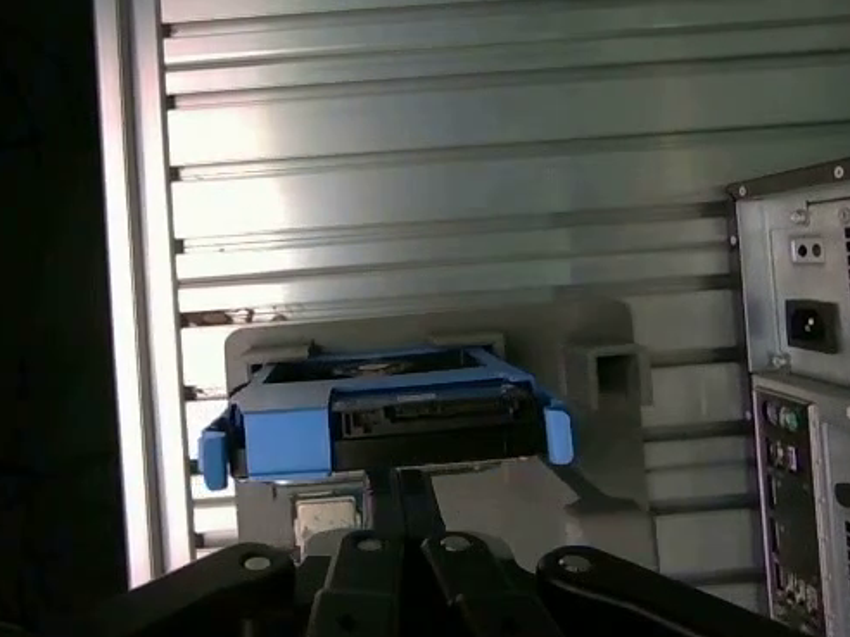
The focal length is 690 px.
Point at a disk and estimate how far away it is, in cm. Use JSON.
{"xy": [386, 416], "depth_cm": 21.5}
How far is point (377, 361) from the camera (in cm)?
32.4
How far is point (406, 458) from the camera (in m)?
0.213
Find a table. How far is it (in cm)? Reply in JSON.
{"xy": [455, 81], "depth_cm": 37.5}
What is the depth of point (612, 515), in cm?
22.5
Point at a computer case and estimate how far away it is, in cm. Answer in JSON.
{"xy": [833, 391], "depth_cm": 30.3}
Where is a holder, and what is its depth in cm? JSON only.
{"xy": [600, 373], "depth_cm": 34.7}
